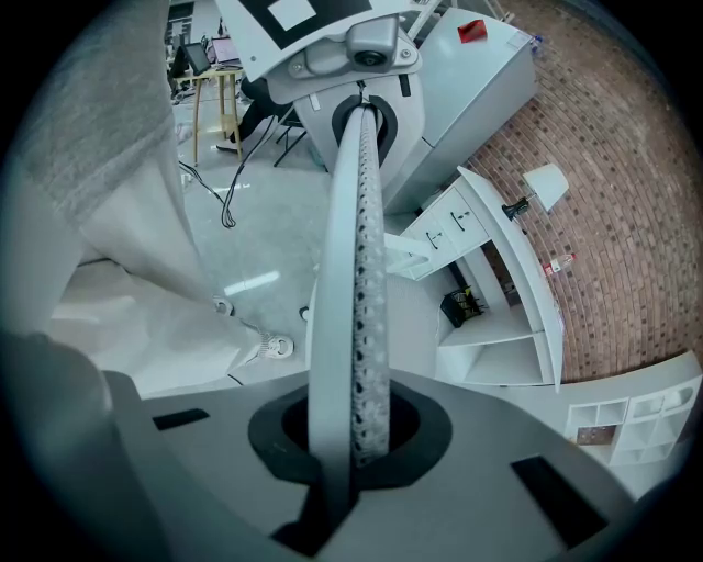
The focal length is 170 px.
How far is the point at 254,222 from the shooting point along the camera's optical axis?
883mm

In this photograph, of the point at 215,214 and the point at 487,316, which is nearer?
the point at 215,214

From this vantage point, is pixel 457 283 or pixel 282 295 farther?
pixel 457 283

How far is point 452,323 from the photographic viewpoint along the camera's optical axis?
122.4 cm

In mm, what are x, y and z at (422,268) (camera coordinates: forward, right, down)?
(1007, 427, -91)

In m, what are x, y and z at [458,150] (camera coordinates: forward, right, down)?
(0.816, 0.684, -0.874)

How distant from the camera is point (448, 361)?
104.9 centimetres

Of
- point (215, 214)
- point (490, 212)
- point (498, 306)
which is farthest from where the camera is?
point (498, 306)

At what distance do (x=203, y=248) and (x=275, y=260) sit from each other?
42.4cm

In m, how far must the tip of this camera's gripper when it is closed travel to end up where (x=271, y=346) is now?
0.70

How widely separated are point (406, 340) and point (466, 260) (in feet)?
2.46

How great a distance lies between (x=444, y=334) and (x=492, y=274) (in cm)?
56.5

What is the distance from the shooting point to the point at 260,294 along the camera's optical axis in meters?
0.78

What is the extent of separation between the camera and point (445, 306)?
1204mm

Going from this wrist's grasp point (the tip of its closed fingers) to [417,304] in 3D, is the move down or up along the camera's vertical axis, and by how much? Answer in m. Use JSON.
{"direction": "down", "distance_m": 0.106}

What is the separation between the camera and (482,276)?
3.400 ft

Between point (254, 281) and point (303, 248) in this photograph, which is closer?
point (254, 281)

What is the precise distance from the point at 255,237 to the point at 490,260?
1.71 metres

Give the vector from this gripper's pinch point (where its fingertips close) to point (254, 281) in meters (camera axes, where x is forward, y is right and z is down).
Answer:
(0.676, -0.518, -0.059)

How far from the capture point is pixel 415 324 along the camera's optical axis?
1.08 metres

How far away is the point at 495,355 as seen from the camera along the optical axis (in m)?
0.96

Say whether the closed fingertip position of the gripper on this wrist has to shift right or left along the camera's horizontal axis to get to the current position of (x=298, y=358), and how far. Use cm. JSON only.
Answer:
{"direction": "left", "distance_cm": 27.2}

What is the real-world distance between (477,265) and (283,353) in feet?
4.43

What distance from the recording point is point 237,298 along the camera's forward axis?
0.73 metres

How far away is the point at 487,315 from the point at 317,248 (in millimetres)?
1331

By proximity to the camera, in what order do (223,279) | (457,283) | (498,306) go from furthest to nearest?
(457,283) → (498,306) → (223,279)

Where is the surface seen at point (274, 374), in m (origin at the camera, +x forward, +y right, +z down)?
(0.679, -0.384, 0.438)
